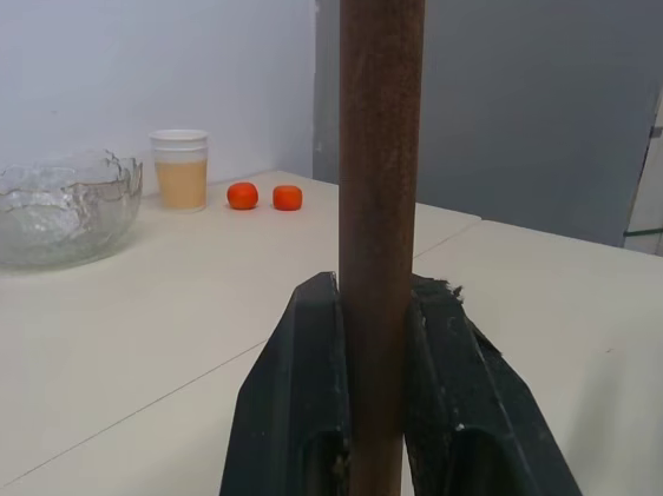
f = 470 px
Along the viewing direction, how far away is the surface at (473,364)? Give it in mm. 66
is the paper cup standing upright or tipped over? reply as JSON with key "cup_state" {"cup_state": "upright"}
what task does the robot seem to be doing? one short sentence It seems to be picking up or moving a brown rod held in its gripper.
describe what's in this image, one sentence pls A dark two-fingered gripper holds a brown wooden-looking rod upright over a pale tabletop, with a clear glass bowl, a paper cup and two small orange-red round items further back.
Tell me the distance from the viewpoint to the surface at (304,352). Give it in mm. 67
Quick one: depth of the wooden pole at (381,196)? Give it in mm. 72
